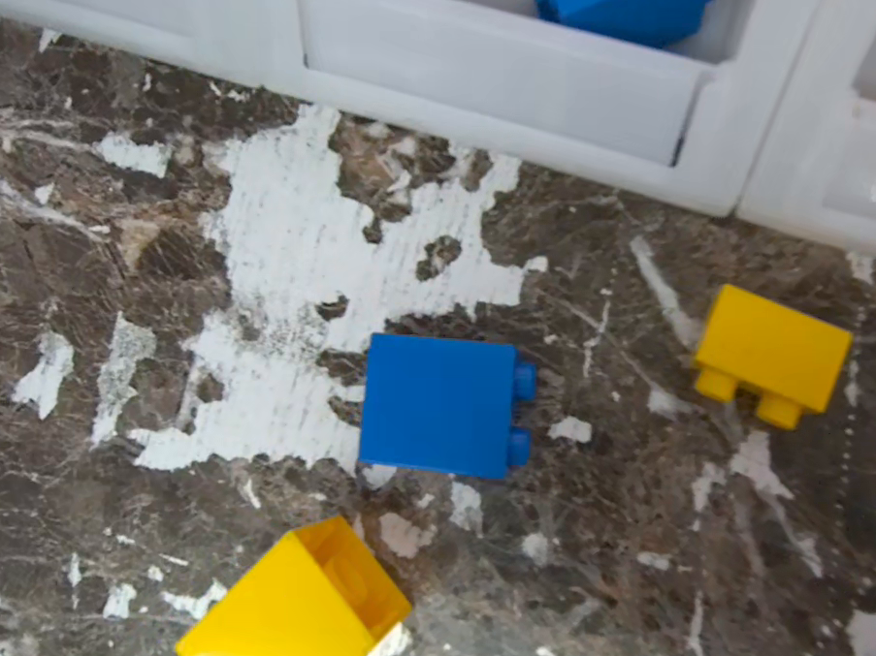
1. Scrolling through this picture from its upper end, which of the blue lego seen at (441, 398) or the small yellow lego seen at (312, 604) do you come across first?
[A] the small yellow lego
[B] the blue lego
B
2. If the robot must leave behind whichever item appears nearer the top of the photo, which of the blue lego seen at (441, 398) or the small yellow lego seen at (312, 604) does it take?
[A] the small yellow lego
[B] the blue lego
A
